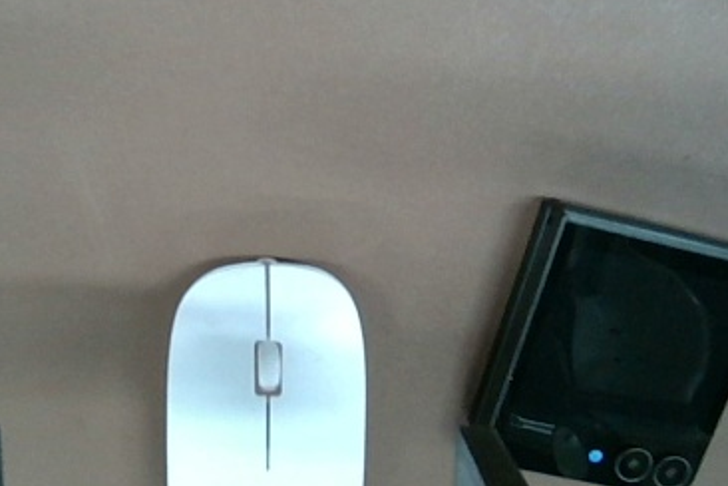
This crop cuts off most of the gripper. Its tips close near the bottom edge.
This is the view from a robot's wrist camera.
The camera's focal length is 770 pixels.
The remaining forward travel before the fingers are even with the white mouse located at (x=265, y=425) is 5.1 cm.
